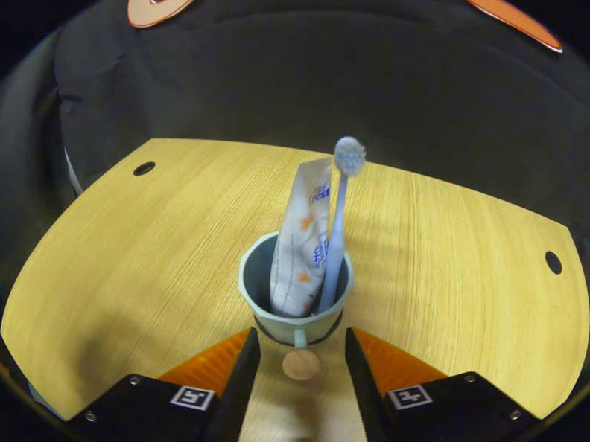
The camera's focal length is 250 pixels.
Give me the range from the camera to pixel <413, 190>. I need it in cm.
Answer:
Close to 33.8 cm.
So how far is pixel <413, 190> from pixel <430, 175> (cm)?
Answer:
I'd say 5.7 cm.
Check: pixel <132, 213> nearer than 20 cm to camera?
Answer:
no
